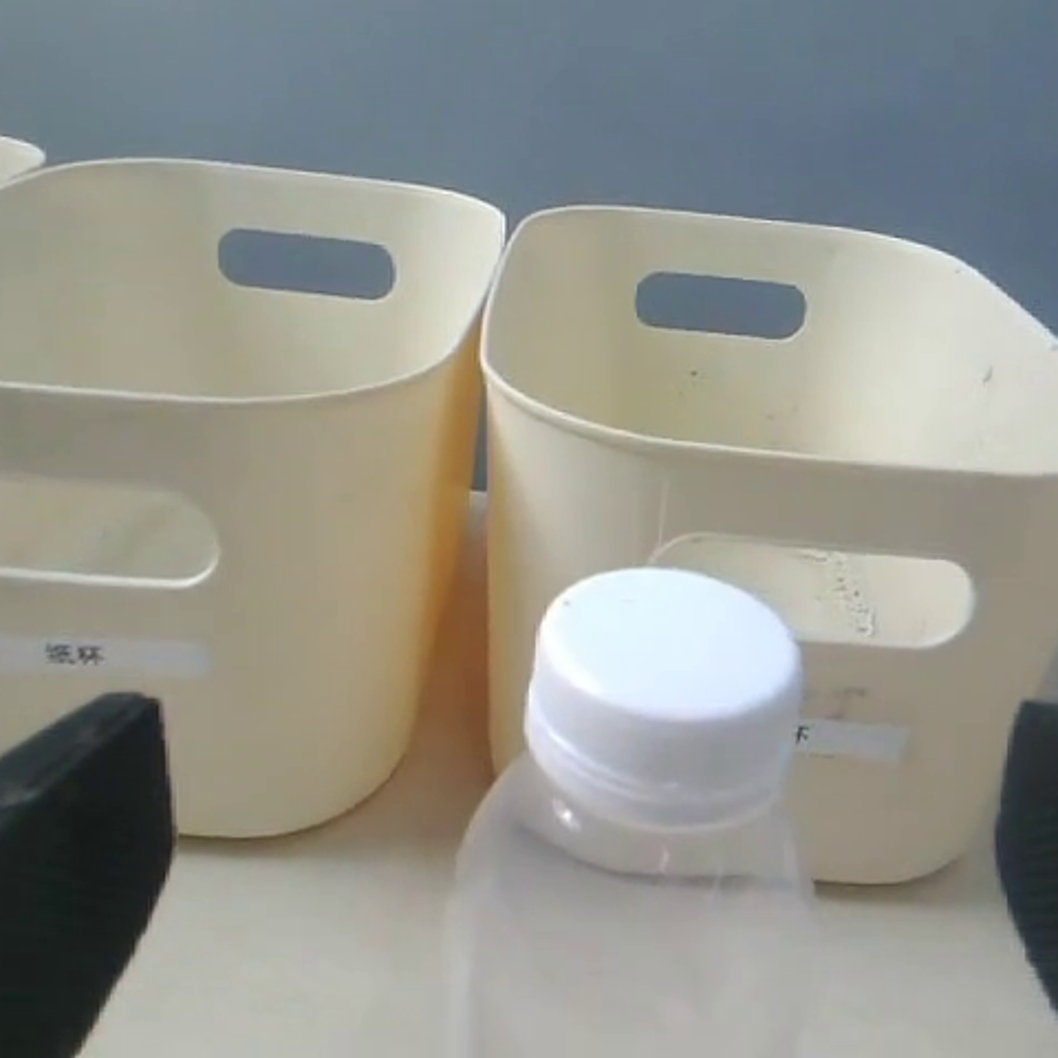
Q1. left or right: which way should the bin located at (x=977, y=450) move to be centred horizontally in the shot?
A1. Left.

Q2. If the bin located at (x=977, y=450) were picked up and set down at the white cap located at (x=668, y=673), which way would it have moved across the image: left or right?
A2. Left.

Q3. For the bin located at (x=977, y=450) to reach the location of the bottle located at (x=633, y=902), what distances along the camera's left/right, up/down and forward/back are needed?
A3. 0.128 m left, 0.070 m down, 0.228 m back.

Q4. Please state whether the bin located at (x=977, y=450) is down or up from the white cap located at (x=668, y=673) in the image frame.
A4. Up.

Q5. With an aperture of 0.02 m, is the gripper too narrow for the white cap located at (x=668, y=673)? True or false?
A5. True.

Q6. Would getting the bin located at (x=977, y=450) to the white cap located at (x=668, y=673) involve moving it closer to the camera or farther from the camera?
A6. Closer.

